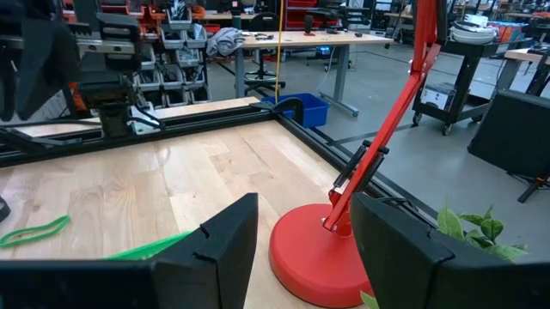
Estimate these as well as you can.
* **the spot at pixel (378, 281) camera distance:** 0.083 metres
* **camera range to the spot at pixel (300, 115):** 0.748 metres
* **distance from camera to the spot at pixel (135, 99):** 0.587 metres
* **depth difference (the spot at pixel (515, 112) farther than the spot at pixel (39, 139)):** 1.484 metres
